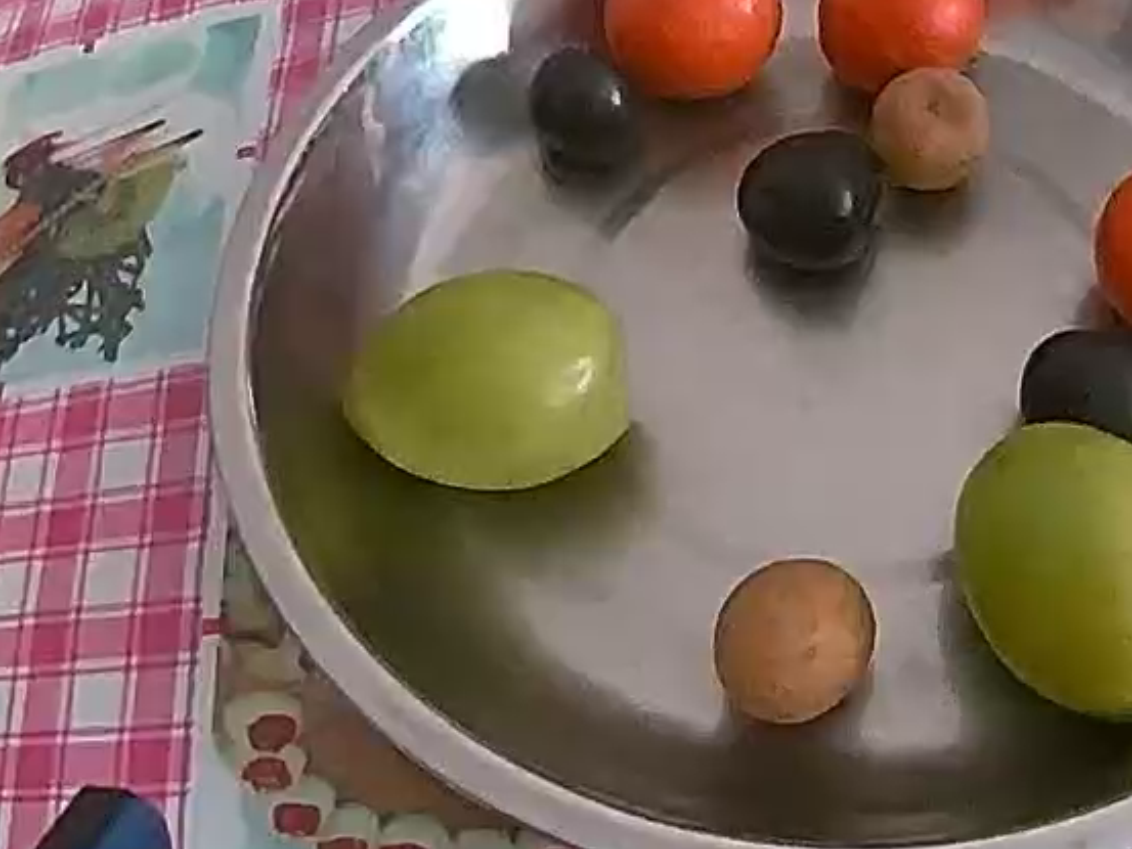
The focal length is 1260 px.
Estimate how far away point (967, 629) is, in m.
0.21
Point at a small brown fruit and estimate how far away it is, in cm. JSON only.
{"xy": [791, 631], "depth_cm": 19.1}
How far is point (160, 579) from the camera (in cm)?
23.5
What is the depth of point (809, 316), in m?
0.25
